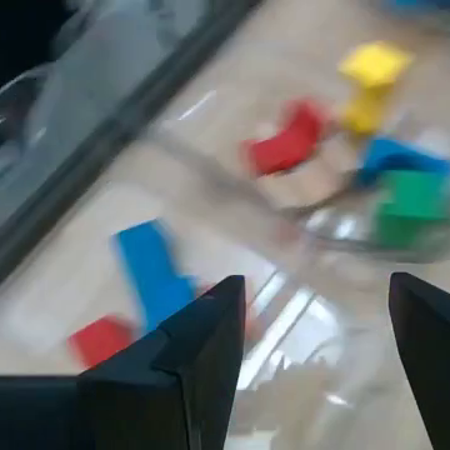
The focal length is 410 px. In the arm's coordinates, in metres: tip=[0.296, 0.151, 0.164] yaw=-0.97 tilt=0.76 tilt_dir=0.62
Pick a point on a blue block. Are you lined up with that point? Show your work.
Blue block: at (391, 155)
Spot straight below the gripper: (301, 363)
Error right in the picture ≈ 0.065 m
Error up in the picture ≈ 0.132 m
Picture right, in the arm's axes = (cos(yaw), sin(yaw)) = (cos(-0.97), sin(-0.97)) = (0.565, -0.825)
Picture up, in the arm's axes = (-sin(yaw), cos(yaw)) = (0.825, 0.565)
Move = error right × picture right + error up × picture up = 0.065 × (0.565, -0.825) + 0.132 × (0.825, 0.565) = (0.146, 0.021) m
New position = tip + move = (0.296, 0.151) + (0.146, 0.021) = (0.442, 0.172) m
Length of the move = √(0.146² + 0.021²) = 0.148 m
Lined up (within 0.02 m)? 0.148 ≥ 0.02, so no
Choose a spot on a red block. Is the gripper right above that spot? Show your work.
Red block: at (105, 336)
Spot straight below the gripper: (301, 363)
Error right in the picture ≈ -0.122 m
Error up in the picture ≈ 0.015 m
Picture right, in the arm's axes = (cos(yaw), sin(yaw)) = (cos(-0.97), sin(-0.97)) = (0.565, -0.825)
Picture up, in the arm's axes = (-sin(yaw), cos(yaw)) = (0.825, 0.565)
Move = error right × picture right + error up × picture up = -0.122 × (0.565, -0.825) + 0.015 × (0.825, 0.565) = (-0.057, 0.109) m
New position = tip + move = (0.296, 0.151) + (-0.057, 0.109) = (0.239, 0.260) m
Length of the move = √((-0.057)² + 0.109²) = 0.123 m
Lined up (within 0.02 m)? 0.123 ≥ 0.02, so no
